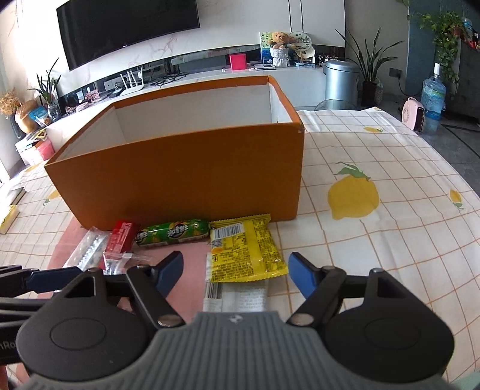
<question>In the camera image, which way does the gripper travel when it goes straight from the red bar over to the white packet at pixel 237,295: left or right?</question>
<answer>right</answer>
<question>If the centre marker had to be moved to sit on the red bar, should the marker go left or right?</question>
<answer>left</answer>
